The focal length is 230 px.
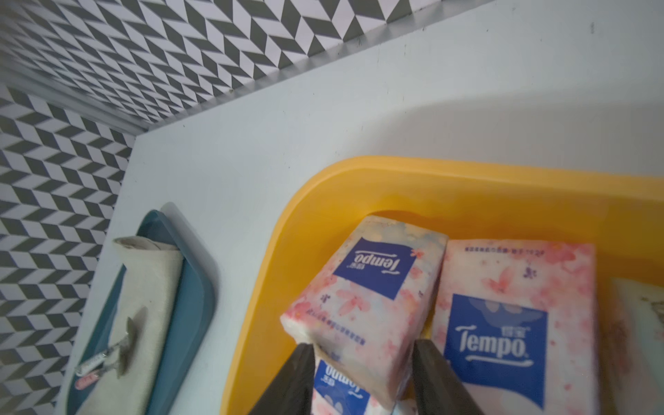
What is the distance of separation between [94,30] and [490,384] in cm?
45.8

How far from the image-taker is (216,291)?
9.57 inches

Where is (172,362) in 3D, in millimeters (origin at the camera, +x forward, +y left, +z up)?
(253, 186, -151)

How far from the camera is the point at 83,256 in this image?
0.466 metres

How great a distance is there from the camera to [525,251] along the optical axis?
0.297ft

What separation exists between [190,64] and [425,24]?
0.277m

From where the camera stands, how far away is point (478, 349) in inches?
3.26

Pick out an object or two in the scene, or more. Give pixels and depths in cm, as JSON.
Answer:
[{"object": "yellow box", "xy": [323, 180], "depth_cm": 10.2}, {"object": "pink tissue pack", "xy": [362, 298], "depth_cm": 9.6}]

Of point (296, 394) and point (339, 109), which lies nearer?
point (296, 394)

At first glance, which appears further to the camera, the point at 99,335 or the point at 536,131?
the point at 99,335

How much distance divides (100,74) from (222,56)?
23.6 cm

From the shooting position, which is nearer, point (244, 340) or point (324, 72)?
point (244, 340)

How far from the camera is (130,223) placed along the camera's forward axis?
0.416 meters

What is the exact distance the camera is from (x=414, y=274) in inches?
3.88

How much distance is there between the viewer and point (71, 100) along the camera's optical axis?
427mm

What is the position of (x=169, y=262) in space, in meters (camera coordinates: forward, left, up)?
(0.269, 0.201, -0.053)

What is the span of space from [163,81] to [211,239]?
0.786 feet

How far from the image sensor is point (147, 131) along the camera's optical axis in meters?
0.478
